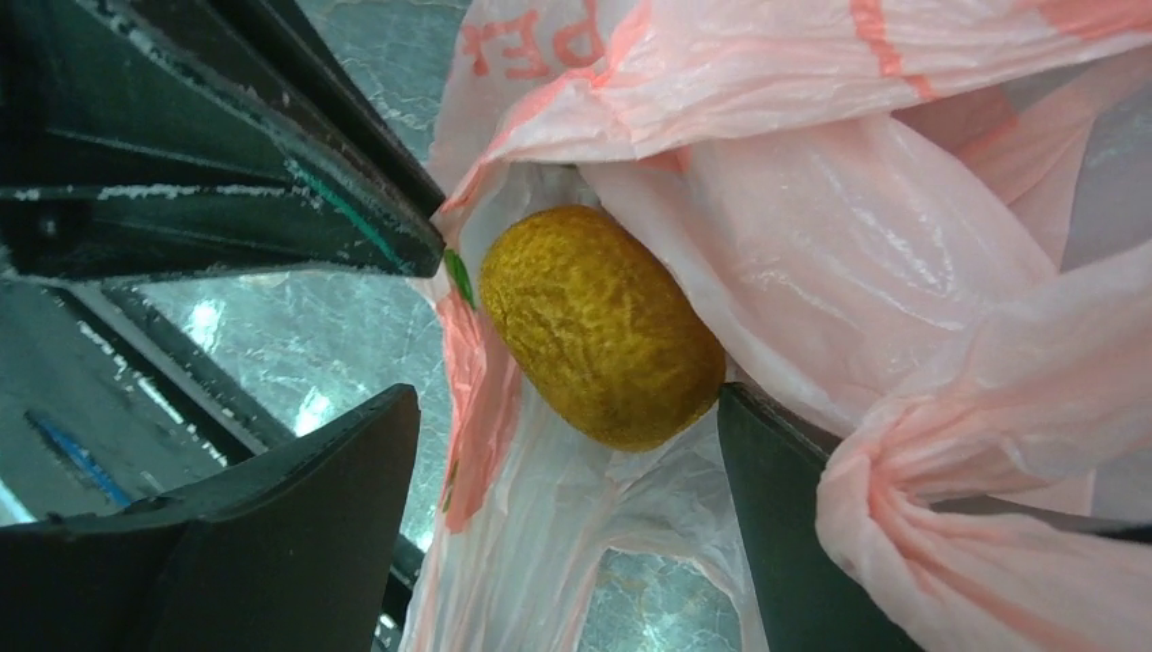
**Question:** Give me the direct distance from the yellow fruit located at (613, 347) to the bag located at (829, 146). I need it in mm. No need to be exact.
**Answer:** 57 mm

**Question:** Before I do anything, I need to know how wide the yellow fruit is. I need it in mm. No need to be exact.
**Answer:** 40 mm

**Question:** What's the overall length of the yellow fruit (mm)? No need to be exact.
**Answer:** 60 mm

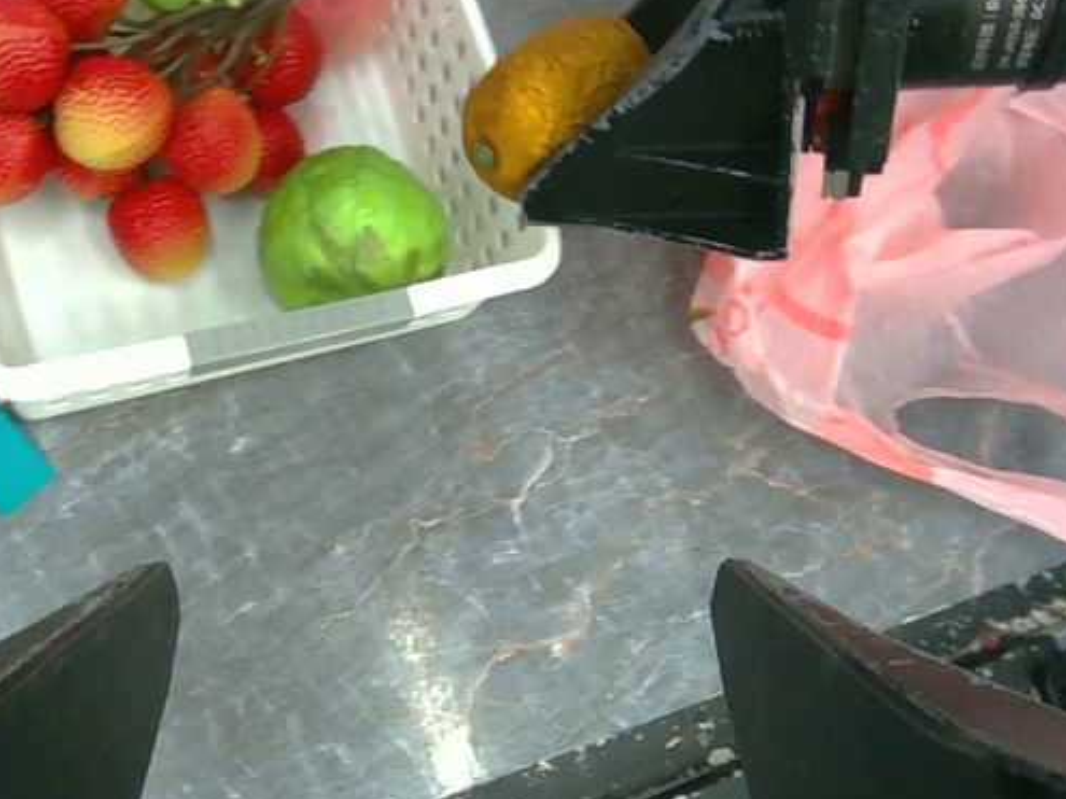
**Question:** Give me the direct distance from the yellow fruit located at (558, 80) to the plastic bag located at (914, 306). I need it in mm. No need to be exact.
**Answer:** 299 mm

